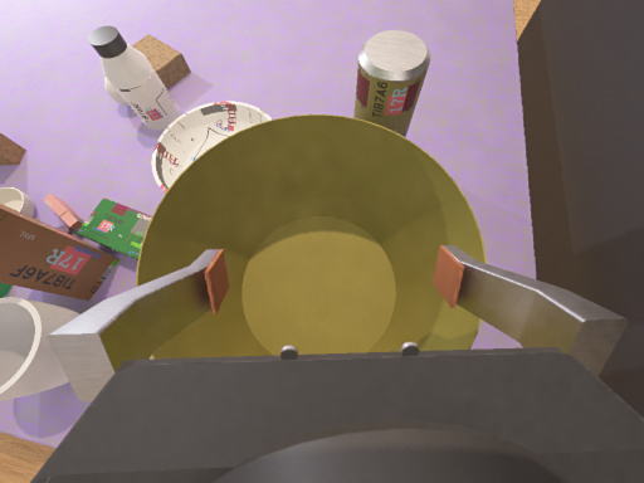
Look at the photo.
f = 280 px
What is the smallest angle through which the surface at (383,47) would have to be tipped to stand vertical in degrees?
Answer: ~90 degrees
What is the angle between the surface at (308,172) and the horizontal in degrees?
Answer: ~74 degrees
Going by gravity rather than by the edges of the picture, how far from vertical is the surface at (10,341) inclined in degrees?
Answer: ~7 degrees
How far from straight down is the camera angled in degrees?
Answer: ~22 degrees
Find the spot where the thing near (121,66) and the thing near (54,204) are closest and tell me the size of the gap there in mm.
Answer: ~132 mm
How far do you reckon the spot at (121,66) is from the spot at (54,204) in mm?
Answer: ~166 mm
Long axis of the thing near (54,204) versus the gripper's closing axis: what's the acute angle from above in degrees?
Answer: ~40 degrees
